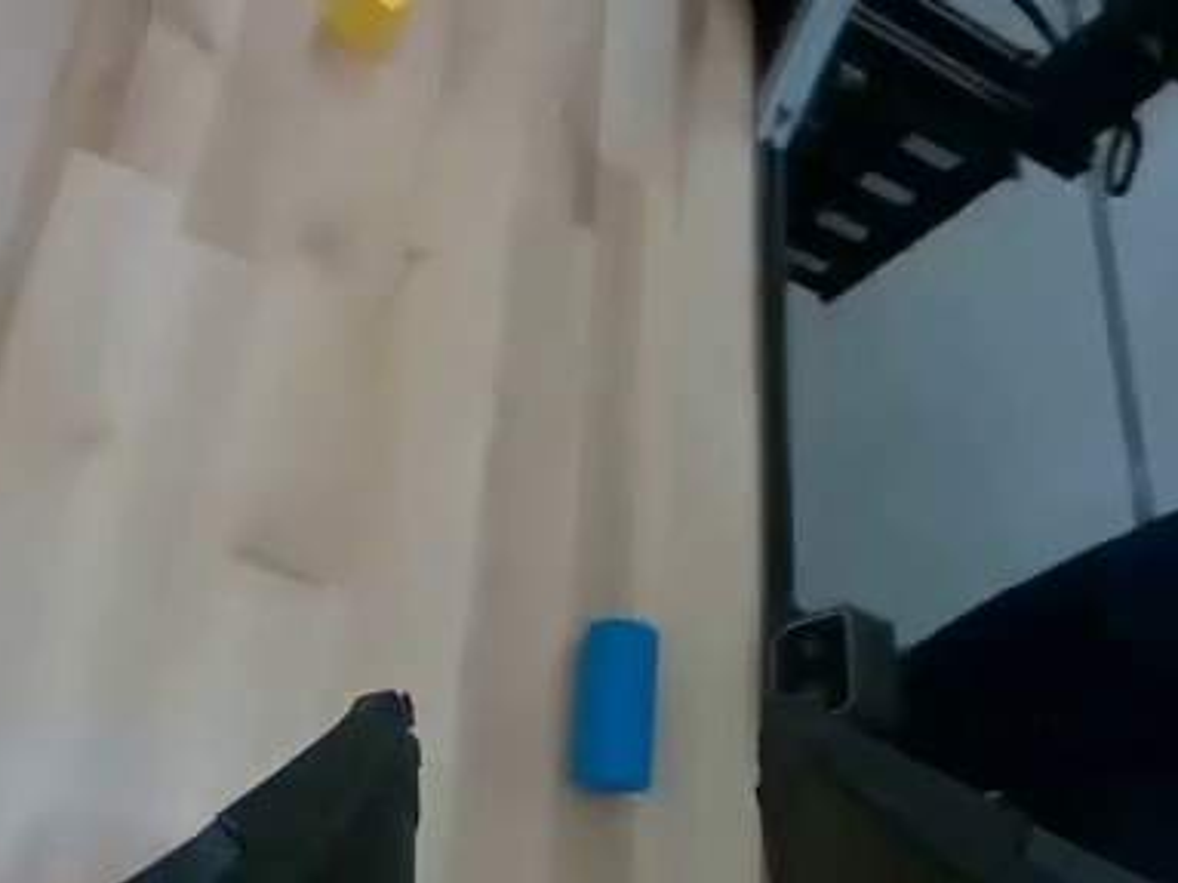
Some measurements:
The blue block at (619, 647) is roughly 0.03 meters across.
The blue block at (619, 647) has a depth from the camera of 0.38 meters.
